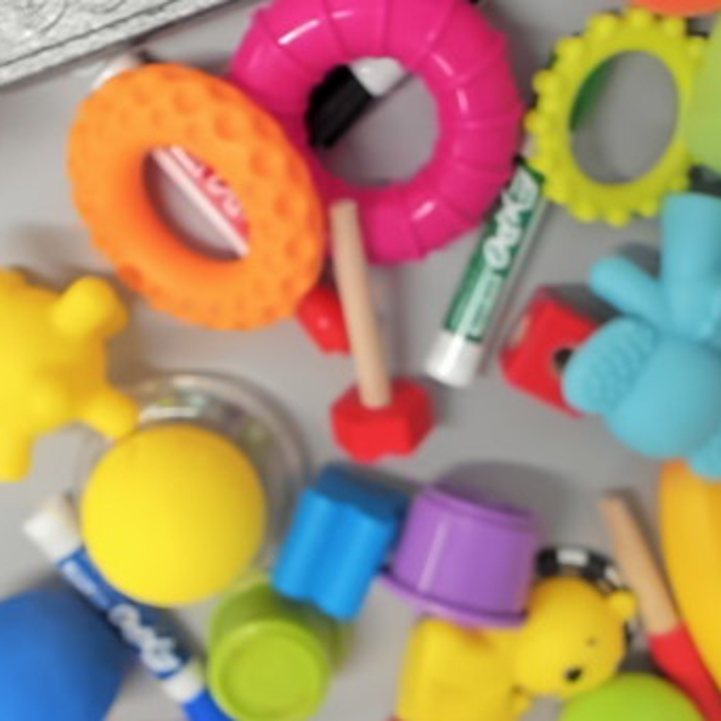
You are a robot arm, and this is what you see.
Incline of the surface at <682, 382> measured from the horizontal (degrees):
14
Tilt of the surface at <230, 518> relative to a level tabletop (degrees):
47
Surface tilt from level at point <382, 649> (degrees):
0
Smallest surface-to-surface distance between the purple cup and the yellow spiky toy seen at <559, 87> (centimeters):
10.0
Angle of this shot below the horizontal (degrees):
75
